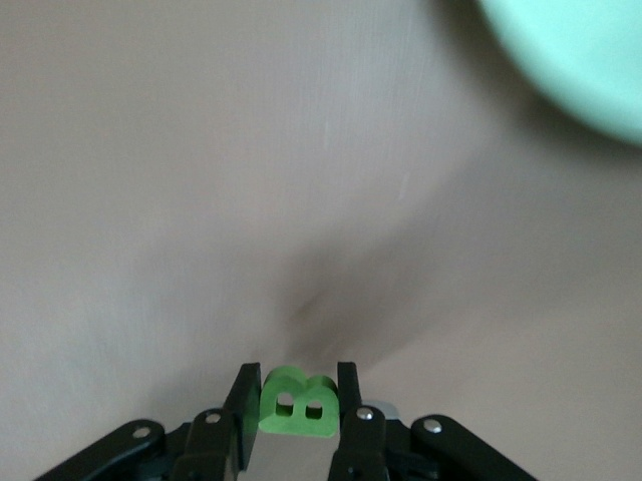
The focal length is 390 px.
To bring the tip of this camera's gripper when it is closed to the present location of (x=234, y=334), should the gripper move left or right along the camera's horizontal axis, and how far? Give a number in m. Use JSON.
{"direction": "left", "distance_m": 0.030}

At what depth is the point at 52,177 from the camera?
16.9cm

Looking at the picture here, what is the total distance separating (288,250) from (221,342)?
5.4 centimetres

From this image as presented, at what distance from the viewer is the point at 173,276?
175mm

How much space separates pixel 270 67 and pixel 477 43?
8.7 cm

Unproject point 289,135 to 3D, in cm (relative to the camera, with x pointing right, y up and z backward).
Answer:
(-1.5, 4.6, -16.7)

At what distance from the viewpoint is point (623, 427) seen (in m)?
0.184

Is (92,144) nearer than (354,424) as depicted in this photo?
No

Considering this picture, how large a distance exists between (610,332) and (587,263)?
1.40 inches

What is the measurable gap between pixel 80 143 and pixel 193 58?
0.062m

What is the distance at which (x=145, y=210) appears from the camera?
0.562 ft

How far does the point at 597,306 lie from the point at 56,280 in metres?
0.248

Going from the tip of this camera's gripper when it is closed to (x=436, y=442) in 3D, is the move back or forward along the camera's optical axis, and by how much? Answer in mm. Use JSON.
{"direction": "back", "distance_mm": 63}

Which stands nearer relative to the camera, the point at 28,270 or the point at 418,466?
the point at 418,466

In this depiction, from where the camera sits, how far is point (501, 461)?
0.306 feet

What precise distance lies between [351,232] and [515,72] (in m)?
0.096

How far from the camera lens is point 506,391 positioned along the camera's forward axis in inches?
7.17

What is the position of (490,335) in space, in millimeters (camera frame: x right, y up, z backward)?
(77, -43, -178)

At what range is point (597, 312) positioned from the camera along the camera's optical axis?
17.7cm

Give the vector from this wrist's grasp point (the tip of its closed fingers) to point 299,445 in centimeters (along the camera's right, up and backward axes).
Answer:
(-0.1, -3.9, -2.3)

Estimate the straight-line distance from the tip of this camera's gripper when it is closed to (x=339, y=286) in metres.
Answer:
0.045

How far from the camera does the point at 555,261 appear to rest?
173 millimetres

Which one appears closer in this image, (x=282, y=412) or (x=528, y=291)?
(x=282, y=412)

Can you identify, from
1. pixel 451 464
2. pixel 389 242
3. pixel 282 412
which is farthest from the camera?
pixel 389 242

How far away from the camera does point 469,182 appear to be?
6.64 inches

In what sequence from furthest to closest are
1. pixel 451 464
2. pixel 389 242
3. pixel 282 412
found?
1. pixel 389 242
2. pixel 282 412
3. pixel 451 464

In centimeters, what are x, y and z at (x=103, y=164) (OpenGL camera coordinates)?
(-9.6, 3.4, -16.9)
